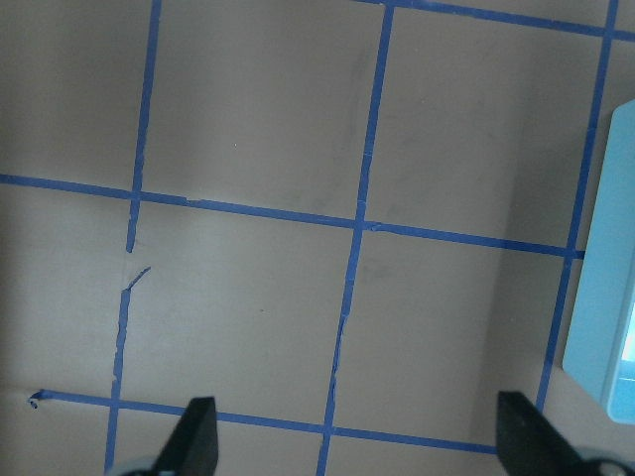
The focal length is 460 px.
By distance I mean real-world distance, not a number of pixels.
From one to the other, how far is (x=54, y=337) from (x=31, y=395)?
2.97 inches

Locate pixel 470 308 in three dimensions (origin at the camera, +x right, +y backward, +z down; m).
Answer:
(0.171, -0.522, 0.080)

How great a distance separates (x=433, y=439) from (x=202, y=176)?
401 millimetres

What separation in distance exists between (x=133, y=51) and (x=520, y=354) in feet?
1.781

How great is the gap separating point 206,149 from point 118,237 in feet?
0.456

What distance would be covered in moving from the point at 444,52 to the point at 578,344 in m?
0.348

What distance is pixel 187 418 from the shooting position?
0.421 ft

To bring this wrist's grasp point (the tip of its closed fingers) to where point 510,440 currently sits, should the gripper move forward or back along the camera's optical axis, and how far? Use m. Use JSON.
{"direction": "back", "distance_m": 0.026}

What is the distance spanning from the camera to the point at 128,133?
499 millimetres

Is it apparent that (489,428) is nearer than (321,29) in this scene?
No

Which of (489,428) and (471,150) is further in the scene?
(489,428)

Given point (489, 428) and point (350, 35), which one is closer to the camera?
point (350, 35)

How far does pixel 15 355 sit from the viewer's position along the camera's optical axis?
1.719 ft

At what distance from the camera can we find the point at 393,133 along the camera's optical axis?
0.500 metres

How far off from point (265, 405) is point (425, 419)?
0.186 m

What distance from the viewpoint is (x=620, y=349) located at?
0.423 meters

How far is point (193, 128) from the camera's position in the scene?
49.8 cm

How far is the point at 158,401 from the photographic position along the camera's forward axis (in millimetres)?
531

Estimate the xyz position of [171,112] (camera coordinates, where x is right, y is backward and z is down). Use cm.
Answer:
(-16.0, -49.6, -13.5)

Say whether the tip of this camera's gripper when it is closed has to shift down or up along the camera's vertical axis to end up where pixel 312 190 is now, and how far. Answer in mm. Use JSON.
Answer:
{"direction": "up", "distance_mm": 109}

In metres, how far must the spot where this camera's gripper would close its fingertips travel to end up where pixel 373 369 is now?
0.383

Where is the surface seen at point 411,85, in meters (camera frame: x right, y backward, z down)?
(0.098, -0.495, -0.164)

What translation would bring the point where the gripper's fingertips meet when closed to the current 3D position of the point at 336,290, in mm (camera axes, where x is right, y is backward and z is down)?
(8, -358, 1)

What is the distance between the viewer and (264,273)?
51.5 cm

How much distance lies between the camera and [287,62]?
492mm
